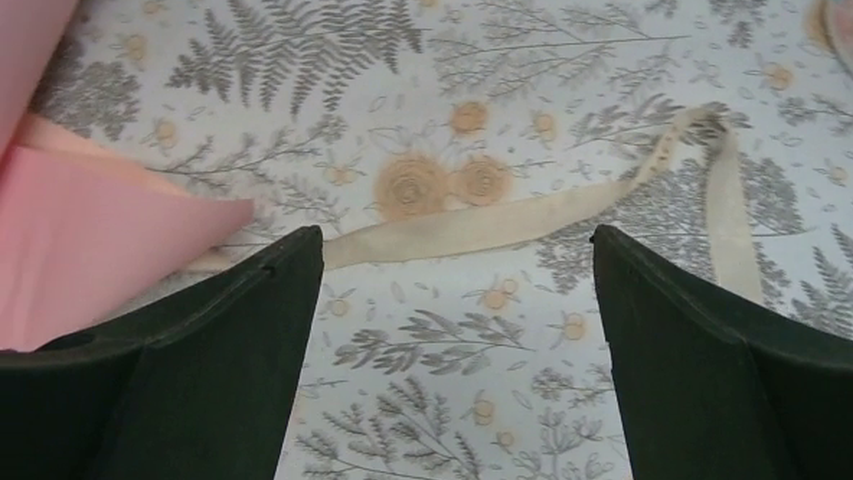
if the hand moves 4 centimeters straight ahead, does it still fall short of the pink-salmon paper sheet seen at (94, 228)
Yes.
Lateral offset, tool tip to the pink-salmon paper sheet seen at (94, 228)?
21.1 centimeters to the left.
